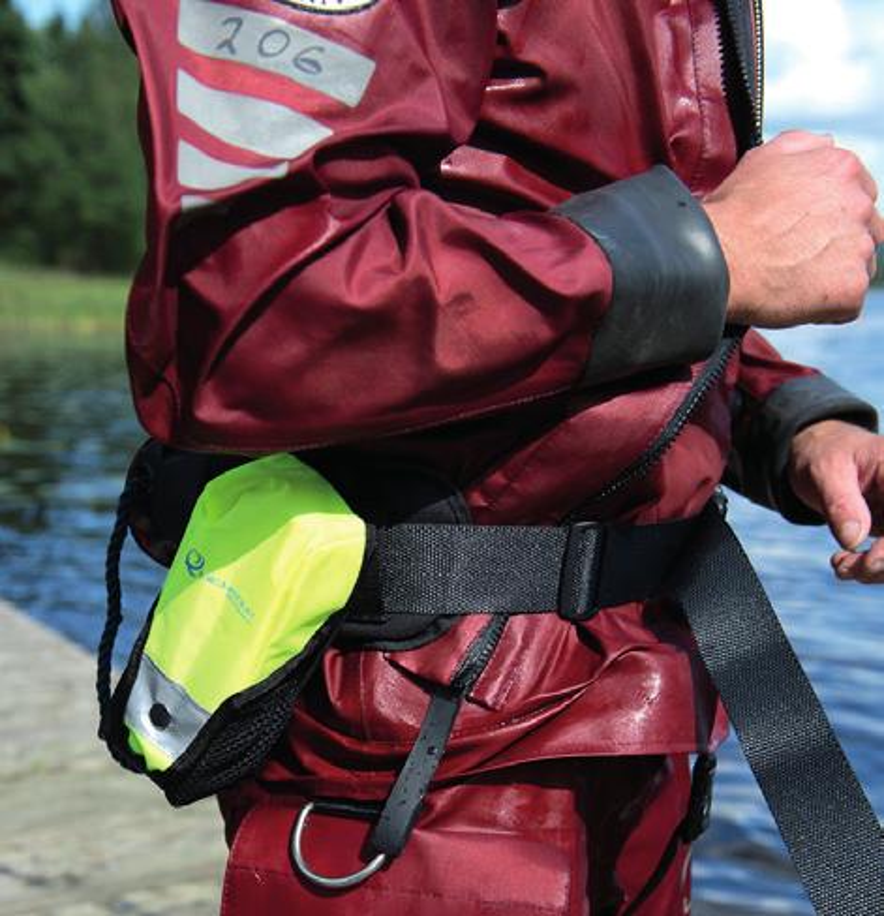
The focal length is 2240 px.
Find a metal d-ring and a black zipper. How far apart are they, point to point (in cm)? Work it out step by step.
Metal d-ring: pixel (321, 877), depth ≈ 125.7 cm
Black zipper: pixel (670, 427), depth ≈ 125.9 cm
Difference across the image ≈ 31.9 cm
Depth difference = 125.9 - 125.7 = 0.2 cm
Distance = √(difference across the image² + depth difference²) = √(31.9² + 0.2²) = 31.9 cm
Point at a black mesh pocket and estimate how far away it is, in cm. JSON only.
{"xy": [226, 725], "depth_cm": 124.9}
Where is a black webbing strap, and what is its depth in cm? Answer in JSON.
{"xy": [518, 569], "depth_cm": 128.4}
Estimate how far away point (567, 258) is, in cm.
118.0
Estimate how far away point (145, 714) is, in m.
1.28
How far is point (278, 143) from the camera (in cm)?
113.7
